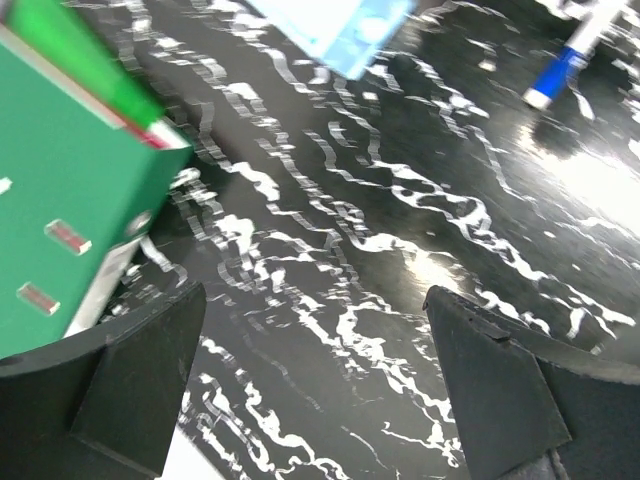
Operator question: is the blue-and-white marker located at (572, 60) on the right of the gripper? Answer: Yes.
Along the approach axis, how far is the blue-and-white marker located at (572, 60) ahead of the jaws? Answer in centimetres. Answer: 18.7 cm.
